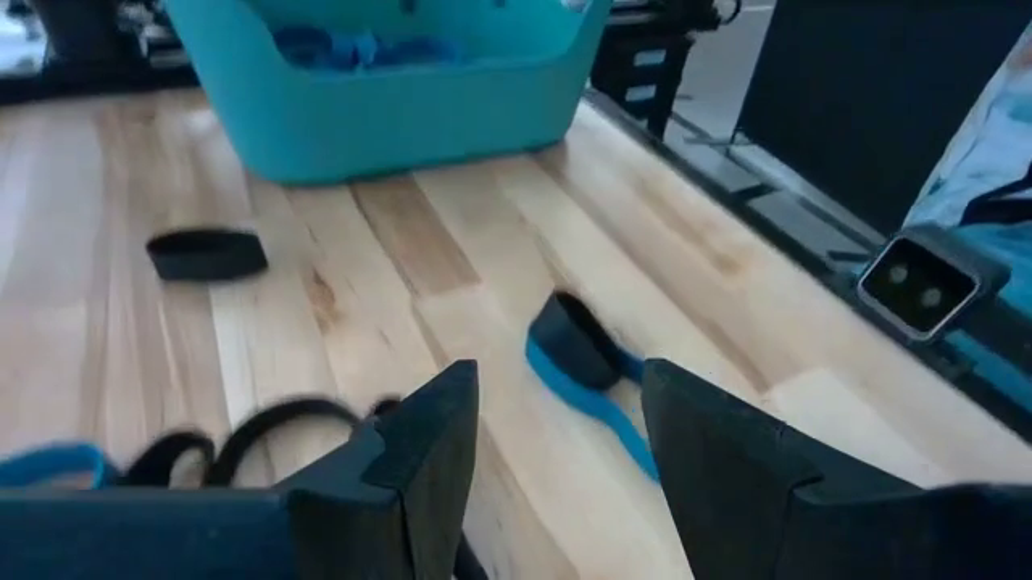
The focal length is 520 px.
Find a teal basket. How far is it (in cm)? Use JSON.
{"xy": [324, 128], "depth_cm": 30.4}
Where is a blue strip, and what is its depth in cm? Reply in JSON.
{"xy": [586, 400], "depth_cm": 22.8}
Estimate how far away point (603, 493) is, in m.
0.205
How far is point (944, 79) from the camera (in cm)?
154.8
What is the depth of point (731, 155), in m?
2.229
